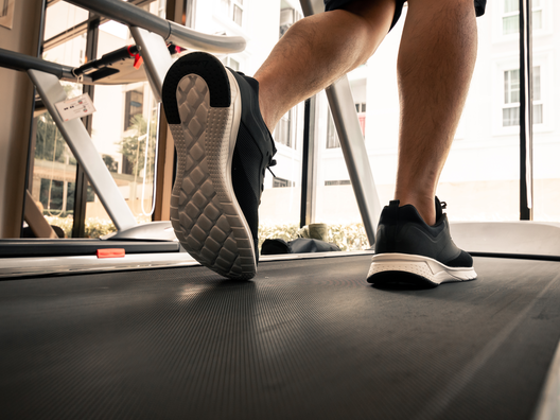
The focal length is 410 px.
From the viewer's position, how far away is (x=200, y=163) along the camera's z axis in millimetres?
632

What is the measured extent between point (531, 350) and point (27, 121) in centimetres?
411

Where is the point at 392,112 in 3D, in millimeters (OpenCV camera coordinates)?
(1114, -955, 3936)

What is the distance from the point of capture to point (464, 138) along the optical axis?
3.38 metres

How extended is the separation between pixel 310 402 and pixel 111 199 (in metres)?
2.38

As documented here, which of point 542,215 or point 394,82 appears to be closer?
point 542,215

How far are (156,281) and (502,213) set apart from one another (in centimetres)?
313

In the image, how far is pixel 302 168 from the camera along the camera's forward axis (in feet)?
13.8

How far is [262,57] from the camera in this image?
172 inches

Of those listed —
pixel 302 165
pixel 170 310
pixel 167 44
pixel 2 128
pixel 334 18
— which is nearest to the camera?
pixel 170 310

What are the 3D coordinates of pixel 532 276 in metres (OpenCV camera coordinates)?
(0.56, 0.15, 0.86)

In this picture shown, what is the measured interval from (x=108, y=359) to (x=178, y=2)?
4.58m

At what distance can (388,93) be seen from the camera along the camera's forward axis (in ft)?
13.1

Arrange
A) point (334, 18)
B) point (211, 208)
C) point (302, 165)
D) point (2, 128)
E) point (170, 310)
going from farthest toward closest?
point (302, 165) → point (2, 128) → point (334, 18) → point (211, 208) → point (170, 310)

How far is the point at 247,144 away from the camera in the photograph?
660 mm

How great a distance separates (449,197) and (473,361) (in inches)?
135

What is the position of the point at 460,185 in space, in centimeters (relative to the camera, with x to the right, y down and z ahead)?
(155, -21, 337)

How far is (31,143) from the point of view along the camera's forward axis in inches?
145

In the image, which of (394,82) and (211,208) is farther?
(394,82)

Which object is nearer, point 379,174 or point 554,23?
point 554,23

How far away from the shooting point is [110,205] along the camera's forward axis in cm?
238

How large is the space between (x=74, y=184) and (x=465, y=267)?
4.00 m

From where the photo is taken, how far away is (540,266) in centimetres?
114
